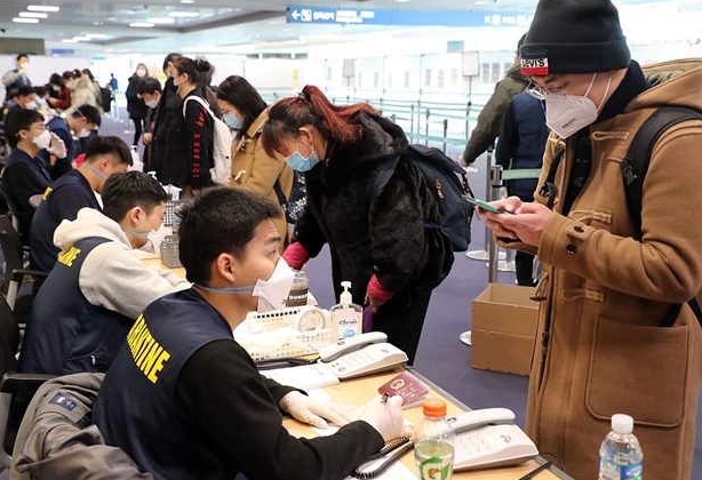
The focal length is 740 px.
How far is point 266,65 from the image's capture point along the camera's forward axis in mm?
17548

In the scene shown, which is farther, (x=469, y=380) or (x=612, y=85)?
(x=469, y=380)

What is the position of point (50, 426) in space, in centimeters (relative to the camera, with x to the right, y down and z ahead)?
(-59, 37, 147)

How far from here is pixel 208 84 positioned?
22.2 feet

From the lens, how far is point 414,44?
25.3m

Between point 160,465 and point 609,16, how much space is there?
4.39ft

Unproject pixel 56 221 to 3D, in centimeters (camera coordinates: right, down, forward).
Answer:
(-145, -9, 365)

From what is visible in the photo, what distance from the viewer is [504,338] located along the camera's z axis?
421cm

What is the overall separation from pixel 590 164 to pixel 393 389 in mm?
798

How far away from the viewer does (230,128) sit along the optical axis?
208 inches

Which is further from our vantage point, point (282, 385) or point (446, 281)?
point (446, 281)

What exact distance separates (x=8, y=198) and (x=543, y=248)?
4.51 meters

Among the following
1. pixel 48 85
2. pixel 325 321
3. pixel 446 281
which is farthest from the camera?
pixel 48 85

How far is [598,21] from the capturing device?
62.6 inches

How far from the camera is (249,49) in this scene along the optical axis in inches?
1373

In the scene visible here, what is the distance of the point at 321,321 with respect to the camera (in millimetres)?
2483

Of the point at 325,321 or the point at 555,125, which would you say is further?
the point at 325,321

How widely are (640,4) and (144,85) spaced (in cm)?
1111

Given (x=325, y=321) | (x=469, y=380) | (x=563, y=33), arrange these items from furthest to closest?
(x=469, y=380) > (x=325, y=321) > (x=563, y=33)

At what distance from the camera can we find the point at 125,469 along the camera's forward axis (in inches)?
54.0

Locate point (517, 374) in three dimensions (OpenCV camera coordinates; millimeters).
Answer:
(961, 776, 4246)

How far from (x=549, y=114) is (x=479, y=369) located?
2.85 metres

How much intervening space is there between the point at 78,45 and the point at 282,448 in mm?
38618
